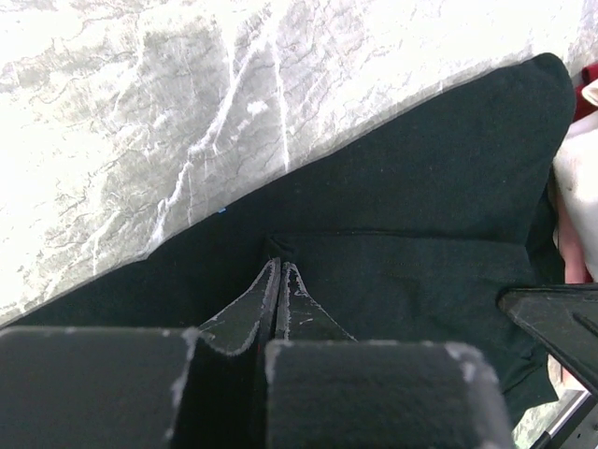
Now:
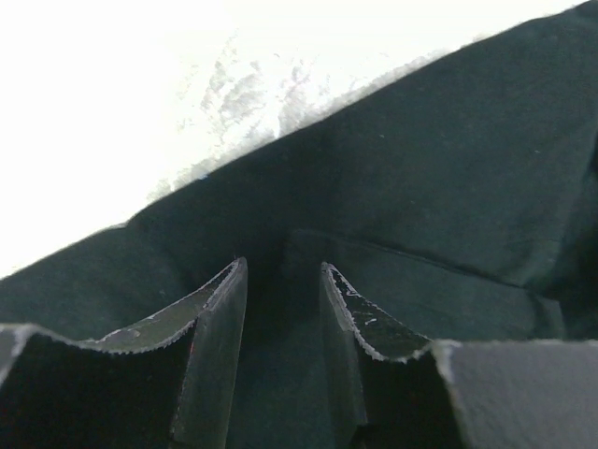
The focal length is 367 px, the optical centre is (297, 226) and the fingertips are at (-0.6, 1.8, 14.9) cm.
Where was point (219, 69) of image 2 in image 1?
[236, 107]
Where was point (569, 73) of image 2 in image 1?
[532, 116]
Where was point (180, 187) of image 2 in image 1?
[199, 219]
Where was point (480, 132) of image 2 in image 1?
[460, 165]
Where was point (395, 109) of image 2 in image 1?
[393, 146]
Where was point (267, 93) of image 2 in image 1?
[280, 128]
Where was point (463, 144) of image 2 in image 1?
[447, 175]
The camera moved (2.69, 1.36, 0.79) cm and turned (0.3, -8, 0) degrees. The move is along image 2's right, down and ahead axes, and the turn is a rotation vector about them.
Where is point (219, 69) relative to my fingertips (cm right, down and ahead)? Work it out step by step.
Match in image 1: (236, 107)
Lens distortion: small
Corrected for the turn = (236, 107) rotated by (-0.3, 8, 0) degrees = (288, 111)
Parallax in x = 288 − 219 = 69 px
Pixels from centre = 288 − 297 = -9 px
Depth = (focal length × move right − pixels from centre × move ahead) ÷ parallax = (367 × 2.69 − (-9) × 0.79) ÷ 69 = (987.23 − (-7.11)) ÷ 69 = 994.34 ÷ 69 = 14.4 cm
Right of the camera = (x − centre x) × depth ÷ focal length = (219 − 297) × 14.4 ÷ 367 = -3.1 cm
Down from the camera = (y − centre y) × depth ÷ focal length = (69 − 226) × 14.4 ÷ 367 = -6.2 cm
Offset = (right, down, depth) − fingertips = (-3.1, -6.2, 14.4) − (-0.6, 1.8, 14.9) = (-2.5, -8.0, -0.5) cm
Would closing now pinch that exact spot? no
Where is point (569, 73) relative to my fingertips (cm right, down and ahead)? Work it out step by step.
Match in image 1: (532, 116)
Lens distortion: small
Corrected for the turn = (532, 116) rotated by (-0.3, 8, 0) degrees = (611, 106)
Parallax in x = 611 − 569 = 42 px
Pixels from centre = 611 − 297 = 314 px
Depth = (focal length × move right − pixels from centre × move ahead) ÷ parallax = (367 × 2.69 − 314 × 0.79) ÷ 42 = (987.23 − 248.06) ÷ 42 = 739.17 ÷ 42 = 17.6 cm
Right of the camera ≈ 13.2 cm
Down from the camera ≈ -7.5 cm
Offset = (right, down, depth) − fingertips = (13.2, -7.5, 17.6) − (-0.6, 1.8, 14.9) = (13.8, -9.3, 2.7) cm
Would closing now pinch that exact spot? no
